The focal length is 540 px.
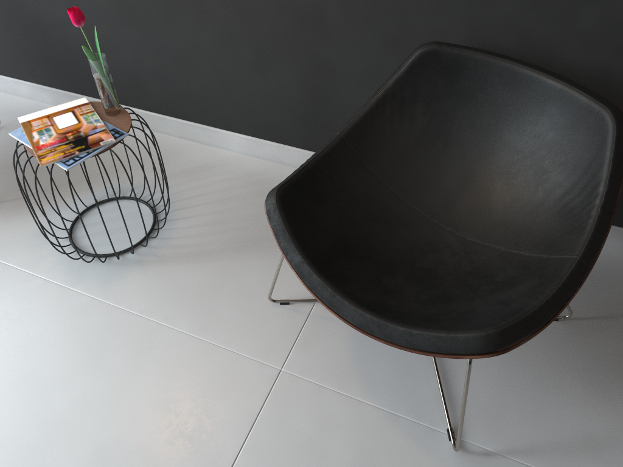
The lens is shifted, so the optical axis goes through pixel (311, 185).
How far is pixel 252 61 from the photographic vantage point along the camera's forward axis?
1.98 metres

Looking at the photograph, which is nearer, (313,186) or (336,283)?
(336,283)

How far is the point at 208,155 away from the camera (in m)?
2.29

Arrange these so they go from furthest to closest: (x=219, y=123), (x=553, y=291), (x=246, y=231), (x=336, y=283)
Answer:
(x=219, y=123) → (x=246, y=231) → (x=336, y=283) → (x=553, y=291)

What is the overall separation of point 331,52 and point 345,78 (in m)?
0.10

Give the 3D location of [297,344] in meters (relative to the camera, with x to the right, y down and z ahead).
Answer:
(-0.04, 0.47, 1.60)

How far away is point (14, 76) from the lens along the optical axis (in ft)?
8.55

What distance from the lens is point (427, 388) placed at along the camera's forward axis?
1485 mm

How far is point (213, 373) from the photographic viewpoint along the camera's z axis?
153 centimetres

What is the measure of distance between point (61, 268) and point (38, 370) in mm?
387

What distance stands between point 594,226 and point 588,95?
332 millimetres

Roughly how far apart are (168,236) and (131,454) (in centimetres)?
76

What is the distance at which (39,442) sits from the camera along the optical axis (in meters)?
1.39

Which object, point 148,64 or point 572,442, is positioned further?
point 148,64

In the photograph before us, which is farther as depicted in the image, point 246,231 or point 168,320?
point 246,231

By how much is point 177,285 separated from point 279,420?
1.89 feet

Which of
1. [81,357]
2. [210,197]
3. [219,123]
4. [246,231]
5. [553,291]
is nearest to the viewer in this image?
[553,291]

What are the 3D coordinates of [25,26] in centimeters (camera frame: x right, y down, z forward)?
(-126, -70, 236)

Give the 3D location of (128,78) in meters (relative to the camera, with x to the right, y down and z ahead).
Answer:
(-0.78, -0.46, 2.30)

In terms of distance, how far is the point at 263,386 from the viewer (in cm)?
150

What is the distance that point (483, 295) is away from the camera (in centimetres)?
130

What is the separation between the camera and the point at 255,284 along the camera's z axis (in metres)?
1.77

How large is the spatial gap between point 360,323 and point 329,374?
0.37 metres
